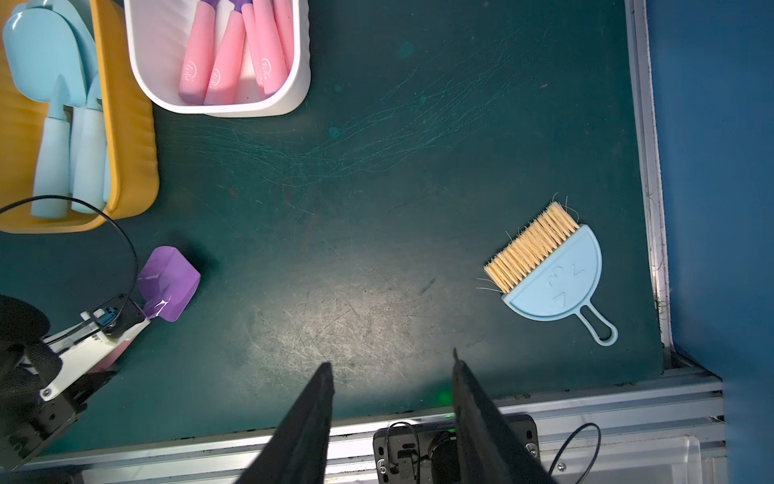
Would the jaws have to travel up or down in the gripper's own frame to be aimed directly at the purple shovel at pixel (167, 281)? down
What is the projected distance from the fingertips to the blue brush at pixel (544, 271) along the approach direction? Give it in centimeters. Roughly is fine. around 20 cm
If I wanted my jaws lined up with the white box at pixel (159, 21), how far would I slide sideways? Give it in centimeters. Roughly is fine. left by 24 cm
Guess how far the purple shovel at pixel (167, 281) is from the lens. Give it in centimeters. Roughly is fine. around 32 cm
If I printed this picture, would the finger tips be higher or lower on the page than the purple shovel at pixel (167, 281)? lower
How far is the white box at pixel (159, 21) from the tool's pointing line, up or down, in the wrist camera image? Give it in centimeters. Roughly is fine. up by 14 cm
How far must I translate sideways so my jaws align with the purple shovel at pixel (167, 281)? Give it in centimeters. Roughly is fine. left by 26 cm
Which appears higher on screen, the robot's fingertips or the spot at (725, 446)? the robot's fingertips
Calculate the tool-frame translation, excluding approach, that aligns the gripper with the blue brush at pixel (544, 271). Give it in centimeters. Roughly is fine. right by 18 cm, down by 9 cm
